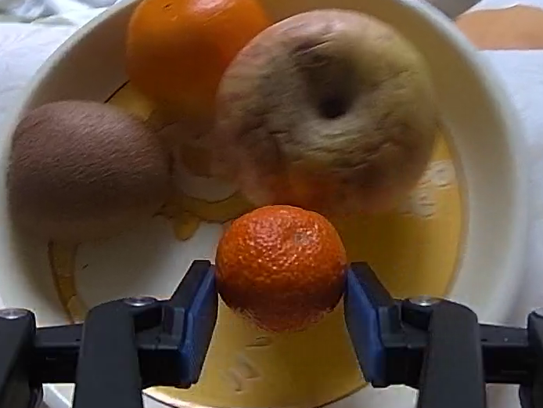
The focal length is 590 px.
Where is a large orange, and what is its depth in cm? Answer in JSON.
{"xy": [188, 28], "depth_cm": 20.5}
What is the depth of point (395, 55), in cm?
17.3
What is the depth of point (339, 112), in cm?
17.2
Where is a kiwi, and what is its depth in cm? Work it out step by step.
Position in the image: (88, 169)
Edges: (88, 102), (88, 240)
Size in the image = 240 - 102 = 138 px
True size ≈ 4.9 cm
Distance = focal length · true size / size in the image = 590 · 4.9 / 138 = 20.9 cm
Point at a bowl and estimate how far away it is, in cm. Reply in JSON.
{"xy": [453, 240], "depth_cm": 19.7}
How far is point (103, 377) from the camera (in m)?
0.073
